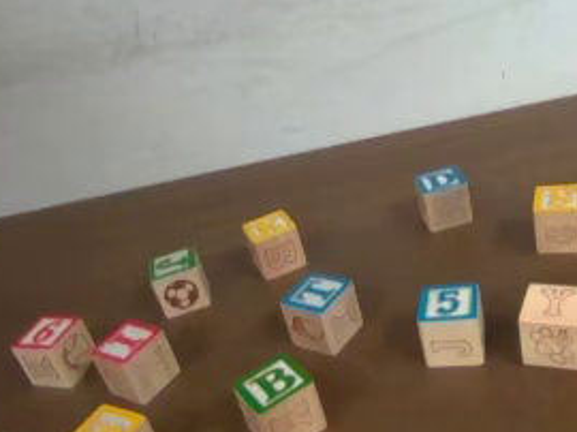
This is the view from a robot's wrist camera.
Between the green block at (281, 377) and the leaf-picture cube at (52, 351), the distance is one hundred fifty millimetres.
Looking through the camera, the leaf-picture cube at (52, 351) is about three hundred eighty-six millimetres away.
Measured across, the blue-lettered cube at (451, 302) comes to thirty-one millimetres.
